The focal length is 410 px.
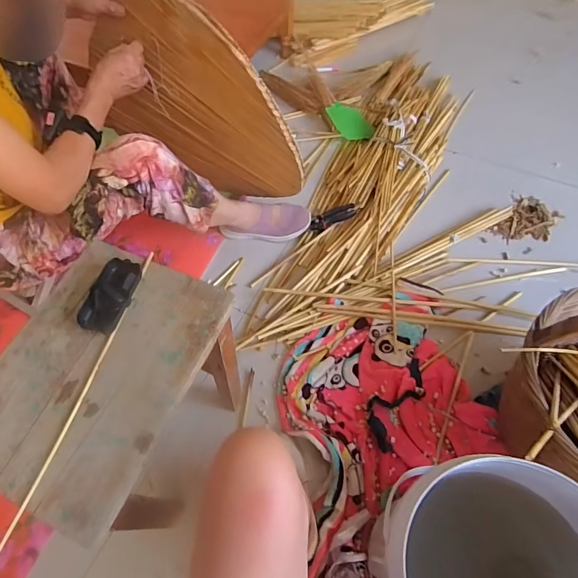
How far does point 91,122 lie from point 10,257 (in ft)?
1.034

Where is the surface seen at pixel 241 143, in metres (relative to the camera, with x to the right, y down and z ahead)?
(-0.115, -0.329, 0.975)

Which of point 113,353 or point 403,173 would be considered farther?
point 403,173

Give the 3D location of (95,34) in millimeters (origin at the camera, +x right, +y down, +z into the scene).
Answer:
(-429, -551, 920)

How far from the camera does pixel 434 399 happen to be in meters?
0.937

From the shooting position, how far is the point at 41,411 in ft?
1.565

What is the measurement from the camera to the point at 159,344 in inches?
20.77

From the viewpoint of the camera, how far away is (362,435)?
876mm

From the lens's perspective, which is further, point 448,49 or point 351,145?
point 448,49

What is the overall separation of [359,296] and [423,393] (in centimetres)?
29.2

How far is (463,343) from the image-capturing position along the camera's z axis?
1.026 meters

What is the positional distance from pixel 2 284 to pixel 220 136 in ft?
1.933

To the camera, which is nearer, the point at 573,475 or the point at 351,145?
the point at 573,475

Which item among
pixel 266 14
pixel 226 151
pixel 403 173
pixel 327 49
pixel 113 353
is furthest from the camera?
pixel 327 49

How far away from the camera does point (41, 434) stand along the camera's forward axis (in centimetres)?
46.2

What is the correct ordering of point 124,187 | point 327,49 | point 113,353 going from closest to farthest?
1. point 113,353
2. point 124,187
3. point 327,49

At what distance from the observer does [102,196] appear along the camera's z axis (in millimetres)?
778

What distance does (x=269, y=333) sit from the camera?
3.286ft

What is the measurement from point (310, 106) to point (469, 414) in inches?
44.24

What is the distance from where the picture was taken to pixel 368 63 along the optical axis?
67.51 inches

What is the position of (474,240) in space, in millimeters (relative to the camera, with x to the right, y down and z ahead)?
(509, -126, 1201)

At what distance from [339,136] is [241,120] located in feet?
1.968

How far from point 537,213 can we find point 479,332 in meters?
0.457
